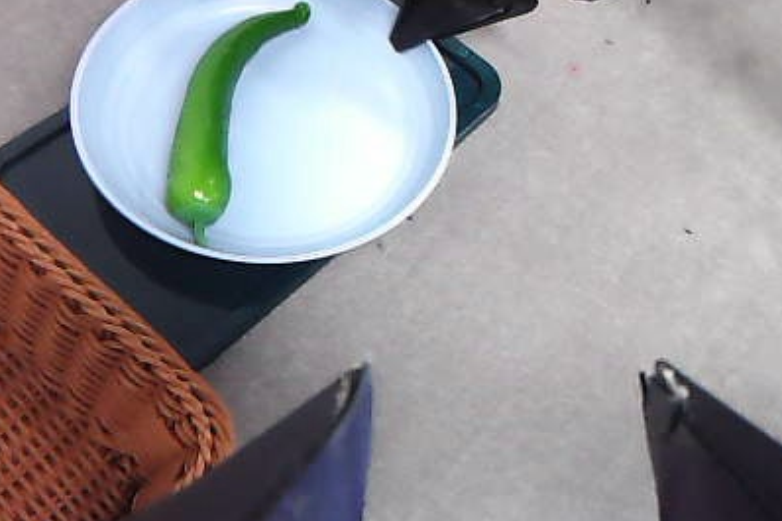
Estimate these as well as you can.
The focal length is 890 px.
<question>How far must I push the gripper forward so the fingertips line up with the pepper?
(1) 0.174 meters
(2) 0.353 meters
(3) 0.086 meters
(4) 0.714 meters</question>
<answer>2</answer>
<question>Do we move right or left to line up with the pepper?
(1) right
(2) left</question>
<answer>2</answer>
